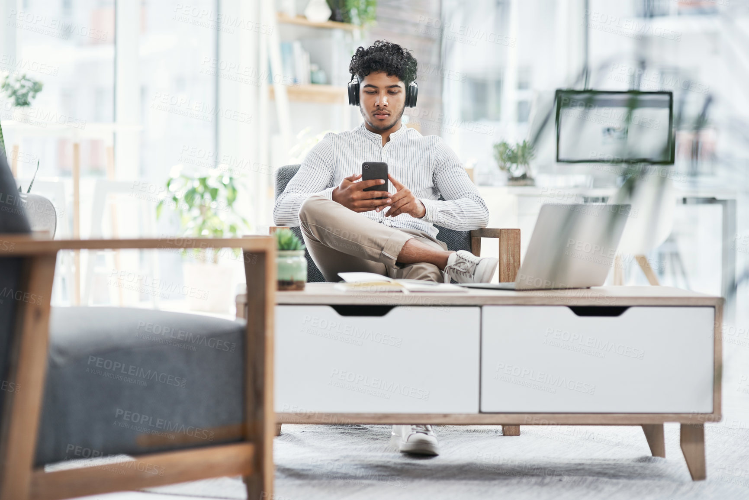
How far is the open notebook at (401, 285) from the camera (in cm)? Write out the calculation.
Opposite edges: (336, 284), (467, 289)
True size ≈ 29.5 cm
Size in the image = √((467 - 336)² + (289 - 284)²) = 131 px
Focal length ≈ 1700 px
Distance from the camera = focal length · true size / size in the image = 1700 · 29.5 / 131 = 382.8 cm
